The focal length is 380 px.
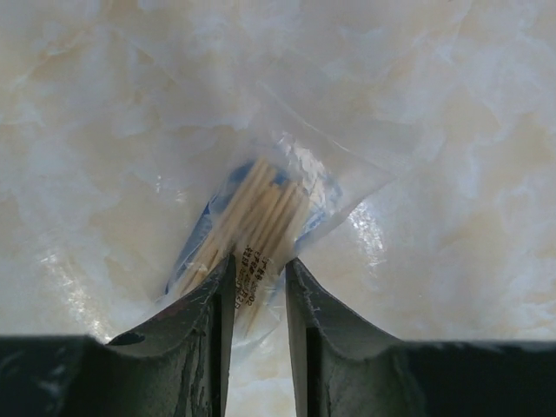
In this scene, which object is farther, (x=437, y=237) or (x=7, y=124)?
(x=437, y=237)

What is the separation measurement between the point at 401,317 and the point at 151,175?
0.419 ft

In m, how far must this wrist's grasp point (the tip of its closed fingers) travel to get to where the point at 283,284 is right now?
0.020

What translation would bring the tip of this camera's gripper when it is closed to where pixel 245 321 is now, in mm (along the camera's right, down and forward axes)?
(-7, 29, 17)

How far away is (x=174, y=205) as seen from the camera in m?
0.151

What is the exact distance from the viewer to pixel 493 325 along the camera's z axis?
180 millimetres

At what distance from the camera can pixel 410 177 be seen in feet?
0.515

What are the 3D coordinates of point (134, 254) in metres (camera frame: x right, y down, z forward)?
(-0.060, 0.019, 0.155)

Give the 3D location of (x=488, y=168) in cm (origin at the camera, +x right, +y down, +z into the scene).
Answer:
(8.8, -1.7, 15.9)

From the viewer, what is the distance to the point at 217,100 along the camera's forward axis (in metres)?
0.142

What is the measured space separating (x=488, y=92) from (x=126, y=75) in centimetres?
14.1

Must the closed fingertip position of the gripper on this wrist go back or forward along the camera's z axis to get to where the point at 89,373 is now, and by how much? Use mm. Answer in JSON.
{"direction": "back", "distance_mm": 115}

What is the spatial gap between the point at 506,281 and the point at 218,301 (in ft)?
0.473

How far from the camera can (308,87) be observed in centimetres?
14.4

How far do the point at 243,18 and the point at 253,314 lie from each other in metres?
0.119

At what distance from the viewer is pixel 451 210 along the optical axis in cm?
16.2

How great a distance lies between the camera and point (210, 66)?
139 mm

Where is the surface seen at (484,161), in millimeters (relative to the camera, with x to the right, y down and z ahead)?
(86, -20, 158)

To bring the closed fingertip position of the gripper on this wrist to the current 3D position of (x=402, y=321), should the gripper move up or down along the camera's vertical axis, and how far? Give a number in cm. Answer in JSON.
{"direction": "down", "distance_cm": 3.1}

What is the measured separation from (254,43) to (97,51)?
5.7cm

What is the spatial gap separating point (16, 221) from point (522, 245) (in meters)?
0.217

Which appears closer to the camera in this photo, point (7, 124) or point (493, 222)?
point (7, 124)

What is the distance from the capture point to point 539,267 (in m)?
0.174

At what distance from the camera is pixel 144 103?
0.460ft

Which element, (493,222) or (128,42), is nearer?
(128,42)
